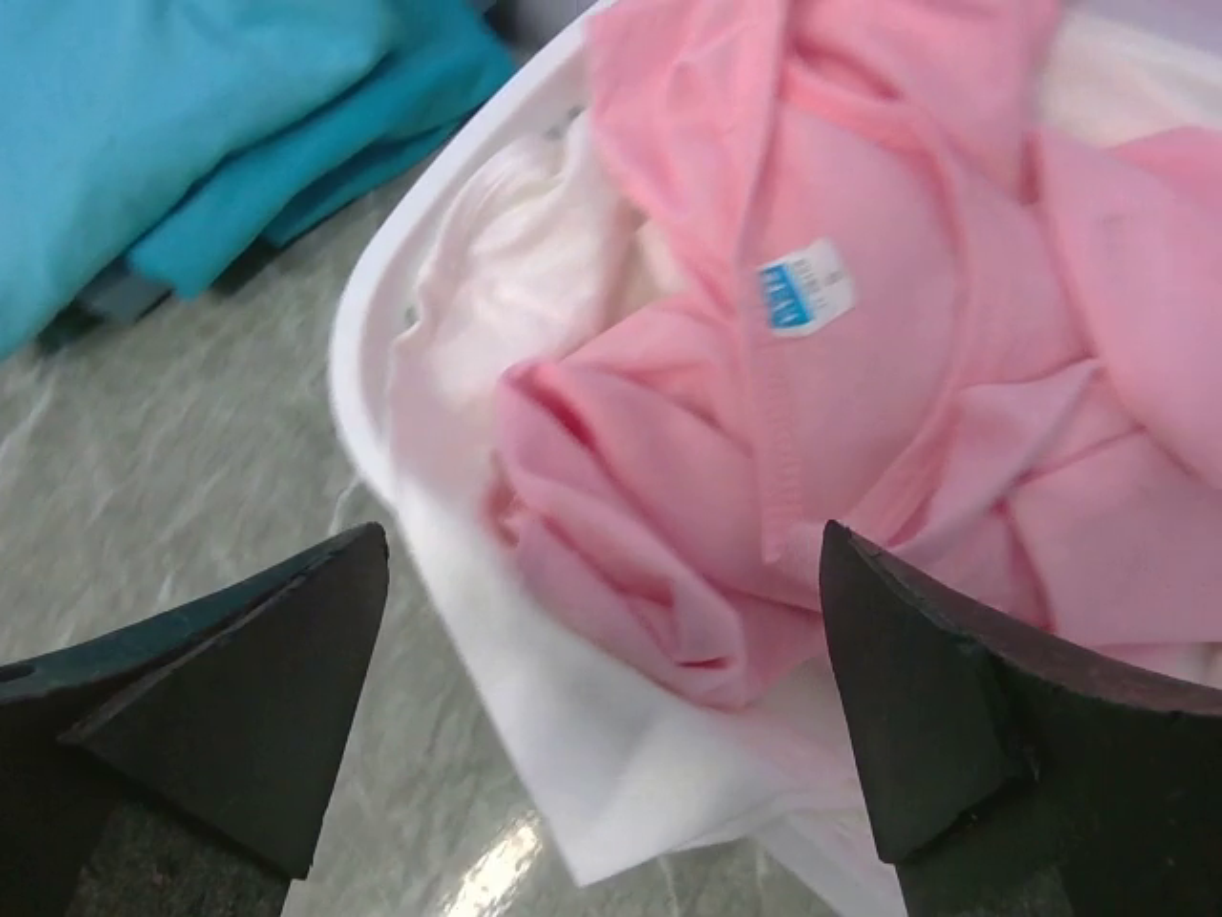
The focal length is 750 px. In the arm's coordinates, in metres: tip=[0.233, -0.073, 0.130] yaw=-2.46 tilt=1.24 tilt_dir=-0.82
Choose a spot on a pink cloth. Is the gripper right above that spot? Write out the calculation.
Pink cloth: at (1003, 419)
Going straight down, the gripper lands at: (643, 589)
Offset right in the image ≈ 0.096 m
Offset up in the image ≈ 0.043 m
Image right, in the arm's axes = (cos(yaw), sin(yaw)) = (cos(-2.46), sin(-2.46)) = (-0.777, -0.630)
Image up, in the arm's axes = (-sin(yaw), cos(yaw)) = (0.630, -0.777)
Move = offset right × image right + offset up × image up = 0.096 × (-0.777, -0.630) + 0.043 × (0.630, -0.777) = (-0.048, -0.094) m
Target = tip + move = (0.233, -0.073) + (-0.048, -0.094) = (0.185, -0.167) m
Length of the move = √((-0.048)² + (-0.094)²) = 0.106 m
Lined up (within 0.02 m)? 0.106 ≥ 0.02, so no
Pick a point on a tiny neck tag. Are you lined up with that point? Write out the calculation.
Tiny neck tag: at (808, 285)
Going straight down, the gripper lands at: (643, 589)
Offset right in the image ≈ 0.048 m
Offset up in the image ≈ 0.087 m
Image right, in the arm's axes = (cos(yaw), sin(yaw)) = (cos(-2.46), sin(-2.46)) = (-0.777, -0.630)
Image up, in the arm's axes = (-sin(yaw), cos(yaw)) = (0.630, -0.777)
Move = offset right × image right + offset up × image up = 0.048 × (-0.777, -0.630) + 0.087 × (0.630, -0.777) = (0.018, -0.098) m
Target = tip + move = (0.233, -0.073) + (0.018, -0.098) = (0.251, -0.171) m
Length of the move = √(0.018² + (-0.098)²) = 0.100 m
Lined up (within 0.02 m)? 0.100 ≥ 0.02, so no
